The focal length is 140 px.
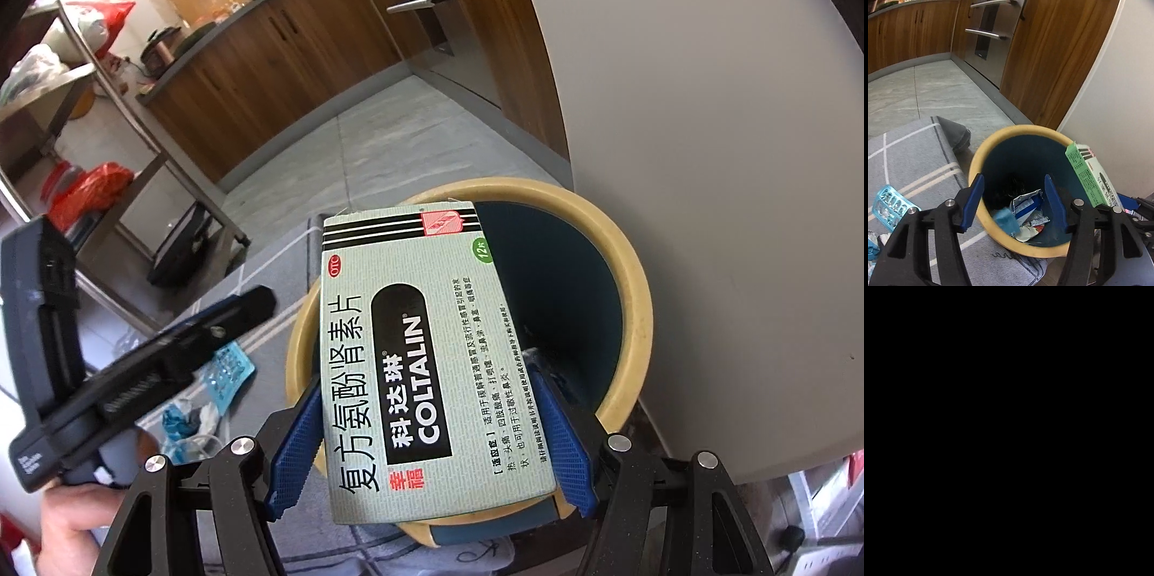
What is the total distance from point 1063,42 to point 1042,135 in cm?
32.6

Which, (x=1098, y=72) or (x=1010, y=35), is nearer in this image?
(x=1098, y=72)

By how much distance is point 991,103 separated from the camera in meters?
0.786

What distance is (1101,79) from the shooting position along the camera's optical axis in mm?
210

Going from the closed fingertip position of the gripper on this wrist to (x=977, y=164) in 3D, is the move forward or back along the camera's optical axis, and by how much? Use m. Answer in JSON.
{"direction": "forward", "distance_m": 0.069}

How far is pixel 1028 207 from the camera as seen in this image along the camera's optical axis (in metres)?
0.340

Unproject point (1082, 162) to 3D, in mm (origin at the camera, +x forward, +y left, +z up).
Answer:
(128, -76, -21)

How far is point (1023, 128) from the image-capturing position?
28.1cm

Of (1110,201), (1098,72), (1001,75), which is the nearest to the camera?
(1110,201)

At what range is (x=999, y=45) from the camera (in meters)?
0.561

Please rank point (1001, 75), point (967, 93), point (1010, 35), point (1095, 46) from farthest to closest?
1. point (967, 93)
2. point (1001, 75)
3. point (1010, 35)
4. point (1095, 46)

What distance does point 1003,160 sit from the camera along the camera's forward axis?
0.291m

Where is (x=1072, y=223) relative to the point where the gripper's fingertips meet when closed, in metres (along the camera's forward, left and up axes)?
(-0.071, -0.030, -0.008)

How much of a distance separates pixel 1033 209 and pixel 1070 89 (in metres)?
0.382

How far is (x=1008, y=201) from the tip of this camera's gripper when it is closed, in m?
0.259

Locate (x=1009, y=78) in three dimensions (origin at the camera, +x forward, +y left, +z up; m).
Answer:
(0.591, 0.007, 0.306)

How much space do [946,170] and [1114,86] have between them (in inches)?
13.96

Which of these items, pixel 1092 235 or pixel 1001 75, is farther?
pixel 1001 75

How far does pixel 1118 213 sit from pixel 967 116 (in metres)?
0.695

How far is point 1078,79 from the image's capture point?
1.137 ft

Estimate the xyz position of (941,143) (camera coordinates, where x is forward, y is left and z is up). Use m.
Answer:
(0.243, 0.137, 0.000)

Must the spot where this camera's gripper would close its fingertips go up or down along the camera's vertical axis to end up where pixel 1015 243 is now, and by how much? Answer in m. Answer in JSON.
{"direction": "down", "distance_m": 0.088}

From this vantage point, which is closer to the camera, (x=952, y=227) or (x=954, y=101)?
(x=952, y=227)

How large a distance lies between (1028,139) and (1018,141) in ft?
0.077

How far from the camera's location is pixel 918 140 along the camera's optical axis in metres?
0.233

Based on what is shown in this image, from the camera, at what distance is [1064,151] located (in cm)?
29.8

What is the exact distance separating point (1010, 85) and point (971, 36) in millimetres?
615
